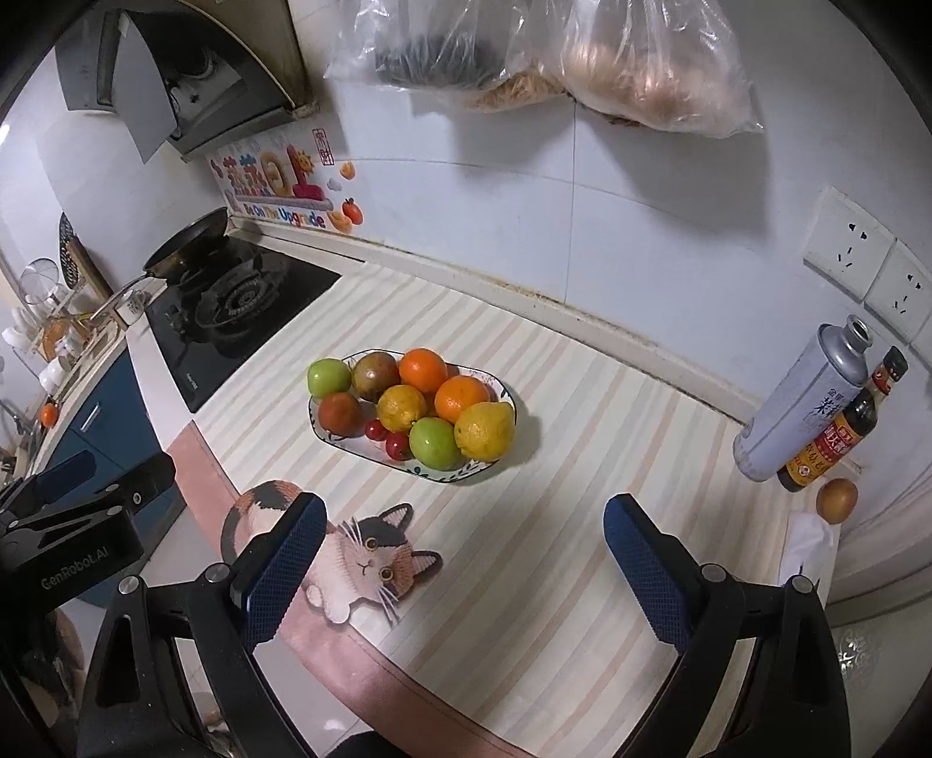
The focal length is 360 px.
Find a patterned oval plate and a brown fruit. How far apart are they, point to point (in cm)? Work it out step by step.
Patterned oval plate: at (360, 446), depth ≈ 43.3 cm
Brown fruit: at (341, 417), depth ≈ 41.8 cm
Difference in the image plane ≈ 4.2 cm
Depth difference = 43.3 - 41.8 = 1.5 cm
Total distance = sqrt(difference in the image plane^2 + depth difference^2) = sqrt(4.2^2 + 1.5^2) = 4.5 cm
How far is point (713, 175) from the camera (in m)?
0.231
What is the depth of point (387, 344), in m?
0.552
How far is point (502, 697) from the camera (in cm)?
26.2
